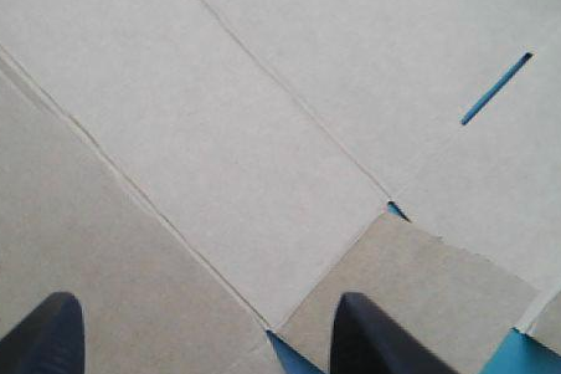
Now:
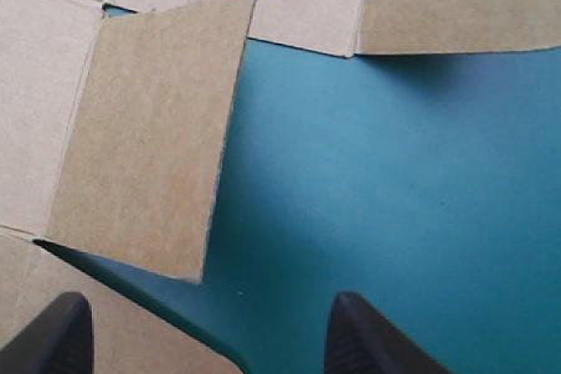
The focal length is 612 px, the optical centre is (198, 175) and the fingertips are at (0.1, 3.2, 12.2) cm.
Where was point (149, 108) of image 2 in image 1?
[418, 304]
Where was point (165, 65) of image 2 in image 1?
[443, 283]
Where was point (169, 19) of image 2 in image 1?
[456, 254]
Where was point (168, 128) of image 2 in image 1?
[433, 329]
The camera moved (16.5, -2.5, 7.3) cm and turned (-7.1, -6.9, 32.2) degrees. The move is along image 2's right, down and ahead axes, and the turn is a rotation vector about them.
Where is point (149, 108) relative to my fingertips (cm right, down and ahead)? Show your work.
In image 1: (418, 304)
Lens distortion: small
Corrected for the turn = (418, 304) rotated by (7.1, 6.9, -32.2) degrees = (517, 71)
Parallax in x = 517 − 149 = 368 px
Pixels from centre = 517 − 198 = 319 px
Depth = (focal length × move right − pixels from centre × move ahead) / parallax = (612 × 16.5 − 319 × 7.3) / 368 = (10098 − 2328.7) / 368 = 7769.3 / 368 = 21.1 cm
Right of the camera = (x − centre x) × depth / focal length = (149 − 198) × 21.1 / 612 = -1.7 cm
Down from the camera = (y − centre y) × depth / focal length = (108 − 175) × 21.1 / 612 = -2.3 cm
Offset = (right, down, depth) − fingertips = (-1.7, -2.3, 21.1) − (0.1, 3.2, 12.2) = (-1.8, -5.5, 8.9) cm
Between the fingers? no
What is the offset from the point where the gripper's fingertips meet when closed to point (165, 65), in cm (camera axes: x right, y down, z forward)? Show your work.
In image 1: (443, 283)
Lens distortion: small
Corrected for the turn = (443, 283) rotated by (7.1, 6.9, -32.2) degrees = (530, 38)
Parallax in x = 530 − 165 = 365 px
Pixels from centre = 530 − 198 = 332 px
Depth = (focal length × move right − pixels from centre × move ahead) / parallax = (612 × 16.5 − 332 × 7.3) / 365 = (10098 − 2423.6) / 365 = 7674.4 / 365 = 21.0 cm
Right of the camera = (x − centre x) × depth / focal length = (165 − 198) × 21.0 / 612 = -1.1 cm
Down from the camera = (y − centre y) × depth / focal length = (65 − 175) × 21.0 / 612 = -3.8 cm
Offset = (right, down, depth) − fingertips = (-1.1, -3.8, 21.0) − (0.1, 3.2, 12.2) = (-1.2, -7.0, 8.8) cm
Between the fingers? no
